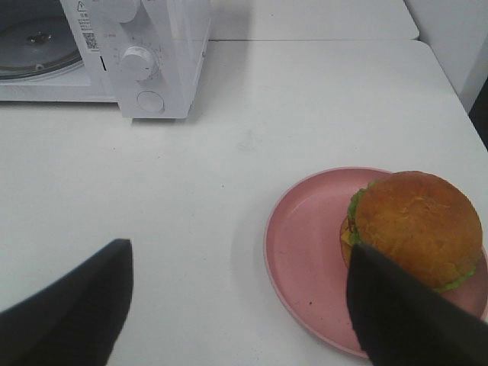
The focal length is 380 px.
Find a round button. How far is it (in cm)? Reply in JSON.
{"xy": [149, 101], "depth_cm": 50.1}
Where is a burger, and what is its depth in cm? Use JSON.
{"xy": [412, 215], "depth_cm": 31.2}
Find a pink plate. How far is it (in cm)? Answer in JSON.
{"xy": [307, 271], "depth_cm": 38.0}
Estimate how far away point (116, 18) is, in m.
0.405
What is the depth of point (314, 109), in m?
0.549
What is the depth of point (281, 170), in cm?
47.5
